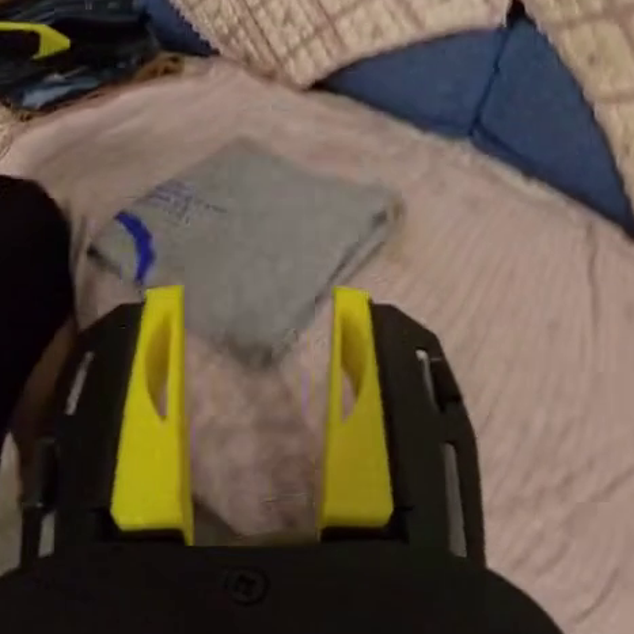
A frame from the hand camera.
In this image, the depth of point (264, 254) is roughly 522 millimeters.
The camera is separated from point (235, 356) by 428 millimeters.
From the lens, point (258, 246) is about 530 millimeters away.
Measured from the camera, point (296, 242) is 546 millimeters away.
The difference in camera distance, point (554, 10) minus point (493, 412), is 222 millimeters.
